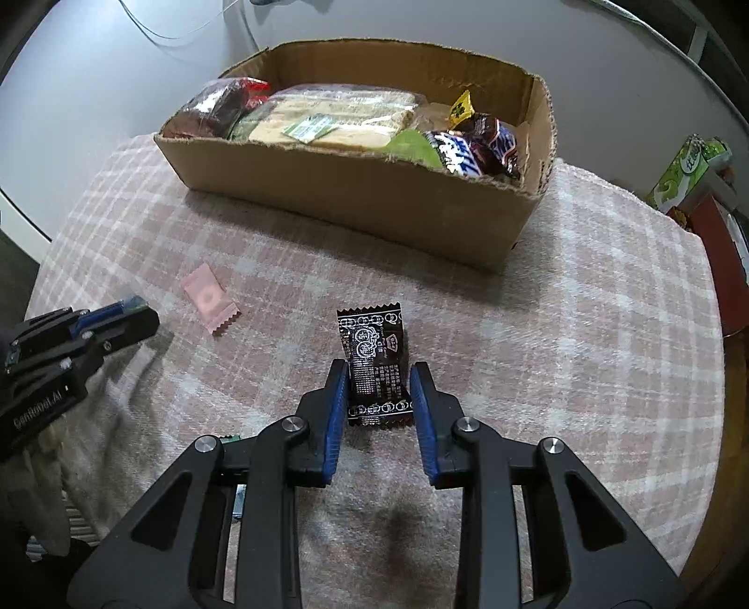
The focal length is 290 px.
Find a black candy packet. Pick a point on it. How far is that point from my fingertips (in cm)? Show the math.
Where the fingertips would meet: at (377, 375), depth ≈ 12.9 cm
Black candy packet: at (373, 337), depth ≈ 12.2 cm
Ahead = object depth − fingertip depth = 12.2 − 12.9 = -0.7 cm
Right of the fingertips ≈ -0.2 cm
Down from the fingertips ≈ -1.9 cm
Total distance = √(ahead² + right² + down²) = √((-0.7)² + (-0.2)² + (-1.9)²) = 2.0 cm
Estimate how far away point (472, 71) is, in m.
0.175
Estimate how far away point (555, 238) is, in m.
0.158
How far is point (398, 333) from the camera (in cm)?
12.2
